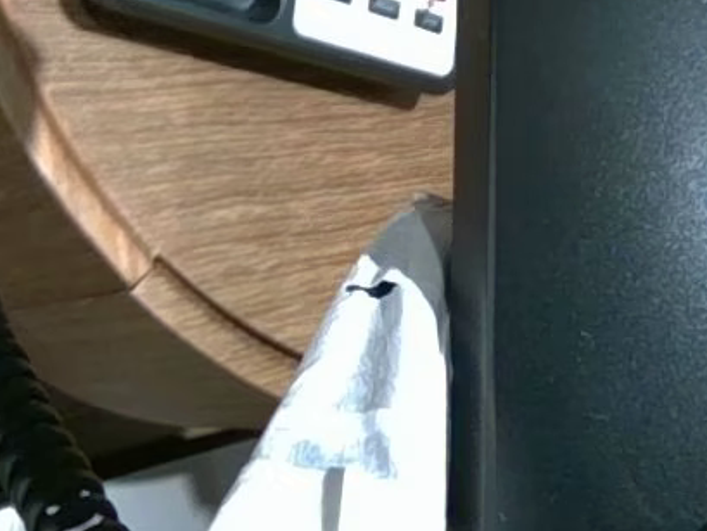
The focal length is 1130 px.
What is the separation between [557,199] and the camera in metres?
0.092

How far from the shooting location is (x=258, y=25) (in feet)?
1.294

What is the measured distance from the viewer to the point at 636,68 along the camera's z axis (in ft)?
0.304

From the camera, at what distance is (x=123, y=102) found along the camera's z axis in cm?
39.4

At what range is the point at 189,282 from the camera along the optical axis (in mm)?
395

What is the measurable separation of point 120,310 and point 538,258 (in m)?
0.315

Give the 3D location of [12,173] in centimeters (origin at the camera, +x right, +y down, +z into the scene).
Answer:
(-10.5, -2.9, 37.4)

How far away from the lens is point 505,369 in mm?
90

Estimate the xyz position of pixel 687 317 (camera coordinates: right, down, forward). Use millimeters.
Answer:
(28, 4, 89)

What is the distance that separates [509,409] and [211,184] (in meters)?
0.328

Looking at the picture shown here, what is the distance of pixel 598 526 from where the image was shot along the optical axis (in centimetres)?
8.8

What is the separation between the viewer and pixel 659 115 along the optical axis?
0.092 m

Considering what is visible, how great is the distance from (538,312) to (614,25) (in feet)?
0.084

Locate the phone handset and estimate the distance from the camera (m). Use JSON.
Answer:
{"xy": [647, 177], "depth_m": 0.091}
